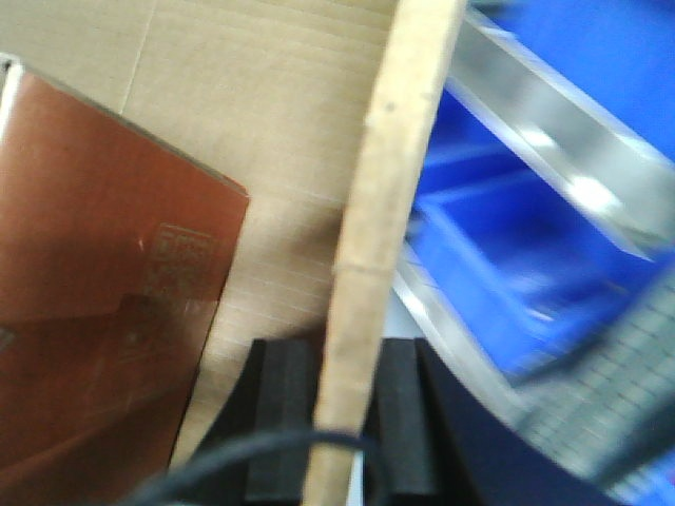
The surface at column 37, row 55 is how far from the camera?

29.5 cm

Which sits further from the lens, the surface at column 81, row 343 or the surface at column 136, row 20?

the surface at column 136, row 20

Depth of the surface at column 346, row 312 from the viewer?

8.1 cm

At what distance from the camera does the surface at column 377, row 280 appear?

8.0 cm

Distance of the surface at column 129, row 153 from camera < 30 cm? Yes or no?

yes

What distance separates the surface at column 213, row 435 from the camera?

8.3 cm

